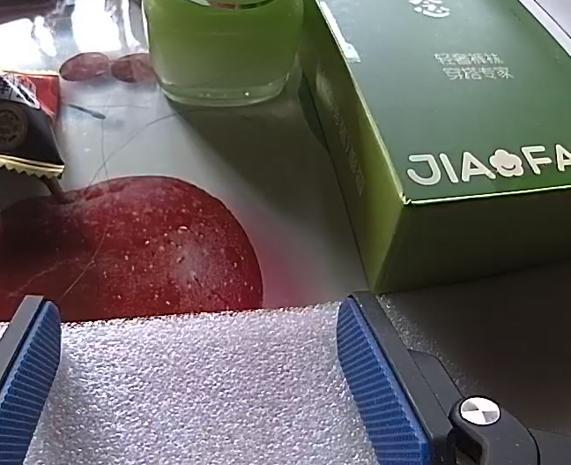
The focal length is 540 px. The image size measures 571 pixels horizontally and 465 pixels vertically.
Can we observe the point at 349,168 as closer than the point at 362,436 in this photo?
No

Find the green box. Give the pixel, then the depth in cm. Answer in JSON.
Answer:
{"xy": [506, 86], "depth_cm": 20.3}

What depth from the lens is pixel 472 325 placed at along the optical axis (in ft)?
0.450

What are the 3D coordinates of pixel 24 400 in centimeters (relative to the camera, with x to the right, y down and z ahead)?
(-4.6, 3.2, 8.8)

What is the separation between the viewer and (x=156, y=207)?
155 millimetres

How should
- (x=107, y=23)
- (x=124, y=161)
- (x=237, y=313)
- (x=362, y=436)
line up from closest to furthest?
(x=362, y=436) → (x=237, y=313) → (x=124, y=161) → (x=107, y=23)

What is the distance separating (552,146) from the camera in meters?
0.183

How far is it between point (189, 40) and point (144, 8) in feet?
0.071

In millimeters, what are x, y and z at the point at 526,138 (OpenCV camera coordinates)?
(90, -31, 184)

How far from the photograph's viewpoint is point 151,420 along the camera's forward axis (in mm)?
112

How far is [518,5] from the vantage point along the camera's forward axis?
0.252 meters

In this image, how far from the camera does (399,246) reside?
12.5cm

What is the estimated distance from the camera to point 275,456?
111mm

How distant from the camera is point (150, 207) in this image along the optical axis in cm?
15.5

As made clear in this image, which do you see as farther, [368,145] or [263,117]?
[263,117]

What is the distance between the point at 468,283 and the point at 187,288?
0.076 metres

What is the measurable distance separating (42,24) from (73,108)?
0.211 feet

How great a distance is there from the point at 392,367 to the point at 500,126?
12.6 cm
